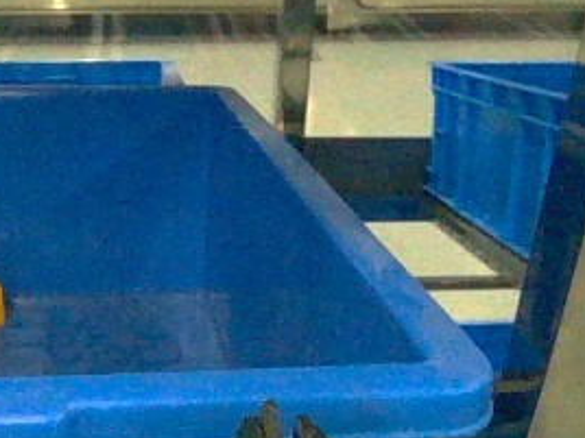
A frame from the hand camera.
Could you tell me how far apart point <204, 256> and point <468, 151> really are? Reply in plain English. Straight line: 443 mm.
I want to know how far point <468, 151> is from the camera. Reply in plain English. Around 1028 mm.
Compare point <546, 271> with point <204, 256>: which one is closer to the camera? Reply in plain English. Should be point <546, 271>.
